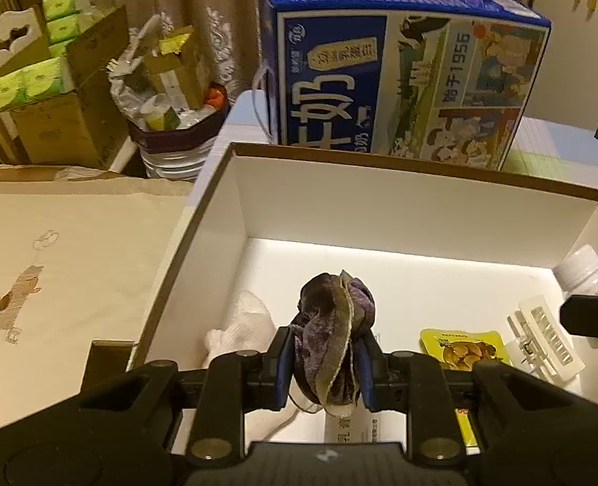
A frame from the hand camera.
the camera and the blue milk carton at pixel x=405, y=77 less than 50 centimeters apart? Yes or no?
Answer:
yes
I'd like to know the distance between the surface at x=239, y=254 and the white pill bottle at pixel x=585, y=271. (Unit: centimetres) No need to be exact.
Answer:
~30 centimeters
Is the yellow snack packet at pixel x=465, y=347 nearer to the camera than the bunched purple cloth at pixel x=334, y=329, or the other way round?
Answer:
the bunched purple cloth
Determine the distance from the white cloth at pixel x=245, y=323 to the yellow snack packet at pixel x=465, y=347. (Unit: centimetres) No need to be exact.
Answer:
~18 centimeters
